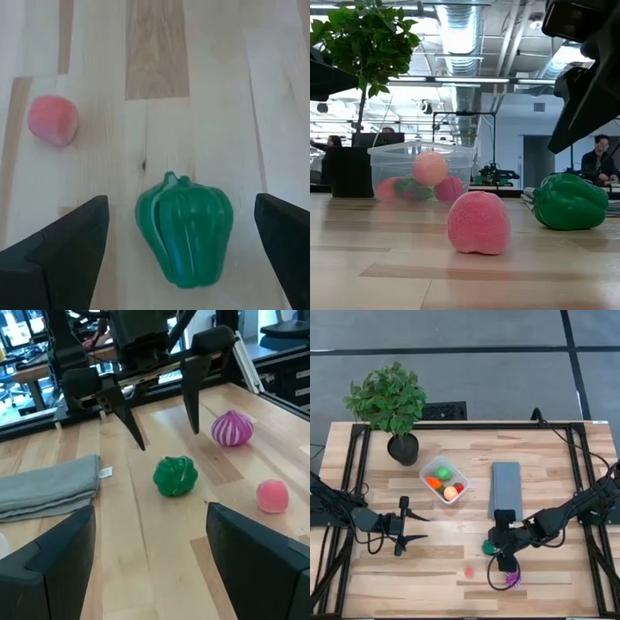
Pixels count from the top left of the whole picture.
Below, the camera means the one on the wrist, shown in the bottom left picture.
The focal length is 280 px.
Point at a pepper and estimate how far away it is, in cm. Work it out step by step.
Location: (177, 475)
Edges: (152, 476), (197, 476)
Span in the image = 197 - 152 = 45 px
Actual span ~ 5.2 cm
Distance = focal length * actual span / span in the image = 280 * 5.2 / 45 = 32.4 cm
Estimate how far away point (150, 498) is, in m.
0.348
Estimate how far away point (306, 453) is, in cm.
35.0
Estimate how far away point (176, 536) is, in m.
0.282
